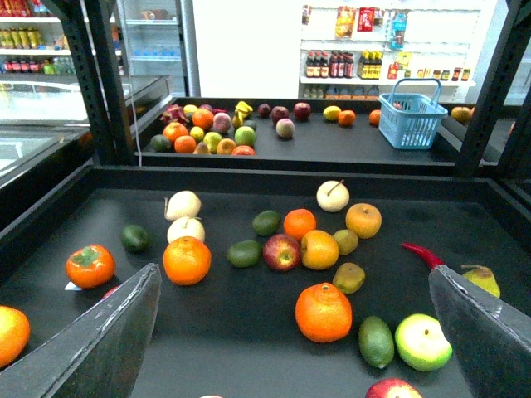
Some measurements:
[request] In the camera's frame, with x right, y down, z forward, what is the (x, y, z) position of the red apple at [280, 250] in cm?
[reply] (3.1, 9.8, 67.7)
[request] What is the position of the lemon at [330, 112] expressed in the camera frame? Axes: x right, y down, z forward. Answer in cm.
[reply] (30.1, -42.0, 152.7)
